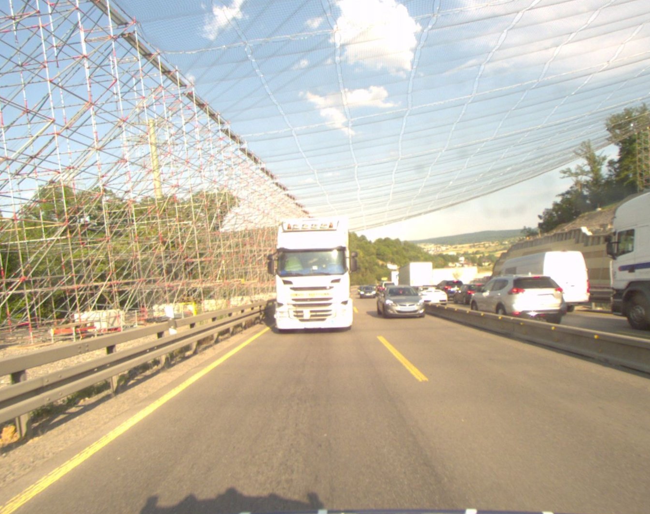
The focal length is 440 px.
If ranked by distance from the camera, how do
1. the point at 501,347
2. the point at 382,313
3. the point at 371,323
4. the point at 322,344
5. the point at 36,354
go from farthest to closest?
the point at 382,313, the point at 371,323, the point at 36,354, the point at 322,344, the point at 501,347

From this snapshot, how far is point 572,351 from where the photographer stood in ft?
28.2

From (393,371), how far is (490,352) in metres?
3.01

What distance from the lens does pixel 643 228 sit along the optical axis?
477 inches

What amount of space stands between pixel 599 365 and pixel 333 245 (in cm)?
795

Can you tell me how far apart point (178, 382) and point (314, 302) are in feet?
20.9

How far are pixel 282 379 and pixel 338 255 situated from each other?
293 inches

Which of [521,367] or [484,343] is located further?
[484,343]

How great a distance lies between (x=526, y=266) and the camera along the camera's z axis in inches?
796

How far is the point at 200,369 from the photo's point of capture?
349 inches

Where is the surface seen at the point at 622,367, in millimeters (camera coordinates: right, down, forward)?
(4898, 1820, 7114)

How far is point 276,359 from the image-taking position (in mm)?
9860

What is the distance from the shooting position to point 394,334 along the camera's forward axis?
13.9 metres

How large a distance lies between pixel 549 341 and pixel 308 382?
565 cm

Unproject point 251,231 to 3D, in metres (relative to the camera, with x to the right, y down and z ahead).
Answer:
(-8.44, -2.79, 50.70)

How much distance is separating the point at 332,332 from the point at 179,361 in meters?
6.30

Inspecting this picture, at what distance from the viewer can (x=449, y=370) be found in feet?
25.9

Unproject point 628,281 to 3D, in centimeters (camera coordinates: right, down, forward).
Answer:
(865, 72, 1254)

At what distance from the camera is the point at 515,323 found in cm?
1121

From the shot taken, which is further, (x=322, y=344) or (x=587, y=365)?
(x=322, y=344)

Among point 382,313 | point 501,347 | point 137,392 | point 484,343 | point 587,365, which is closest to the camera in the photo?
point 137,392

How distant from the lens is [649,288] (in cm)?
1180

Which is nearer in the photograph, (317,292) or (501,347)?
(501,347)
